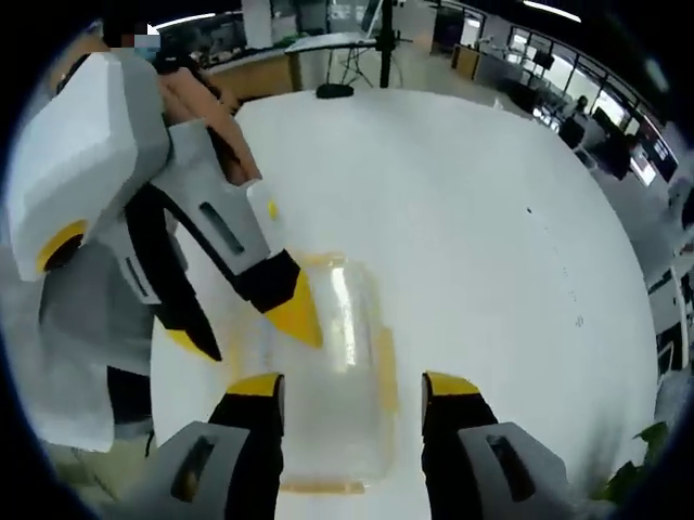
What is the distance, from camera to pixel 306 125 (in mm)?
403

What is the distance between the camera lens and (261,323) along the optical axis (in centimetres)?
22.5

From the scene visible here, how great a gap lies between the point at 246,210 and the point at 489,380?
0.868ft

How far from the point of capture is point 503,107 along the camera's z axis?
2.27 m

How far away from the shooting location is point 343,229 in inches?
10.86

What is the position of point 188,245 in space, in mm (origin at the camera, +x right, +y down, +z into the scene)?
(-233, -30, 271)

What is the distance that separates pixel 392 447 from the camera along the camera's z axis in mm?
167

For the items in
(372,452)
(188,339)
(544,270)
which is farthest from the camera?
(544,270)

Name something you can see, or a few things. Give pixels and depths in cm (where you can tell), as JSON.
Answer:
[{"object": "container", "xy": [331, 368], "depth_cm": 20.5}, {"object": "green plant", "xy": [653, 438]}, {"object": "yellow latch", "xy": [385, 363], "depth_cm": 20.7}, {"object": "desk", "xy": [466, 217], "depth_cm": 29.0}]

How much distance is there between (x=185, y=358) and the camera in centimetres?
20.2

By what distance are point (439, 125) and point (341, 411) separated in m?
0.55

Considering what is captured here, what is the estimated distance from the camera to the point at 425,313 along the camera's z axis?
0.23m

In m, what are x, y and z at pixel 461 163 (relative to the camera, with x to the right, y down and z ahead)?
(0.200, -0.186, 0.350)

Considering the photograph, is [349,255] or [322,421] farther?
[349,255]

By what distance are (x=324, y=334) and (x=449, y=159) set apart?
1.157ft

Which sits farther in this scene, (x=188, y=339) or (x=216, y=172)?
(x=188, y=339)

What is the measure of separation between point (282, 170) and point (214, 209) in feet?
0.98

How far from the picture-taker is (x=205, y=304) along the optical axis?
9.14 inches
